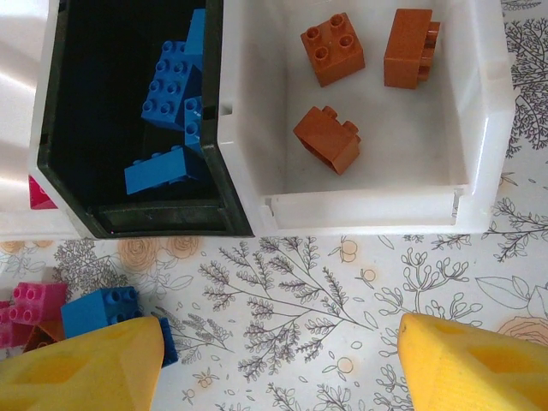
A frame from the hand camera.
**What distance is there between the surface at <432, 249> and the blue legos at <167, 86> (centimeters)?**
21.0 centimetres.

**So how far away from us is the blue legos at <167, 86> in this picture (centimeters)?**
24.2 centimetres.

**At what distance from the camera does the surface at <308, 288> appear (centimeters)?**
21.2 centimetres.

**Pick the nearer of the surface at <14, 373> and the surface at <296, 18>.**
The surface at <14, 373>.

